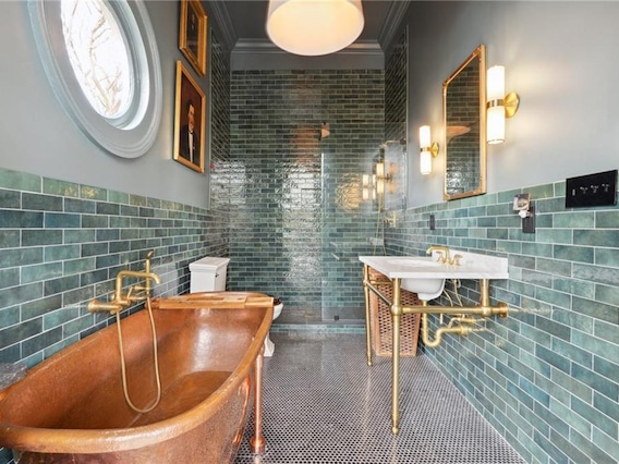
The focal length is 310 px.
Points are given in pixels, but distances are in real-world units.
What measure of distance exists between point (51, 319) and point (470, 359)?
7.24ft

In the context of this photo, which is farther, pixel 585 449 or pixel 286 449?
pixel 286 449

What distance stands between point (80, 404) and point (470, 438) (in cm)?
184

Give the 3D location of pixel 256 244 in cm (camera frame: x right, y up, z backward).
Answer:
(-67, -16, -387)

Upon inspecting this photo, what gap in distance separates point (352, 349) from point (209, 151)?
2351mm

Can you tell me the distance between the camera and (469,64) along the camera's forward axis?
2.04 metres

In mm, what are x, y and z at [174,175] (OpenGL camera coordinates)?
(-994, 413, -2258)

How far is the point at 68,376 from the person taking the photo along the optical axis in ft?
3.68

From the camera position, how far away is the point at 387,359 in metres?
2.65

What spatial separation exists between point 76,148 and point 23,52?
0.36 meters

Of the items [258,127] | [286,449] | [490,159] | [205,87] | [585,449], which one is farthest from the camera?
[258,127]

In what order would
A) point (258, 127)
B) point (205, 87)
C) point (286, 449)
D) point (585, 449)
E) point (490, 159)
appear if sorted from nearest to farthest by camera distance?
point (585, 449), point (286, 449), point (490, 159), point (205, 87), point (258, 127)

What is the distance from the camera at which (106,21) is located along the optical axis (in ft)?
5.29

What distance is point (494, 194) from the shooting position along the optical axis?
178 cm

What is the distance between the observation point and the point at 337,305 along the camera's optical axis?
12.5 ft

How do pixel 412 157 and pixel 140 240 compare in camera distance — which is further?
pixel 412 157

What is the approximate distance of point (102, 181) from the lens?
4.72 ft

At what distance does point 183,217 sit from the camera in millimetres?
2384

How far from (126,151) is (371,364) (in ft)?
7.48

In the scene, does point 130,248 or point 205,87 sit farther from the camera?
point 205,87

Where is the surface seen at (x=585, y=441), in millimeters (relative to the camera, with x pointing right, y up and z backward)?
(1037, -789, -1218)

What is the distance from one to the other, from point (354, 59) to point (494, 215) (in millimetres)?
3021

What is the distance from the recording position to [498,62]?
177 cm
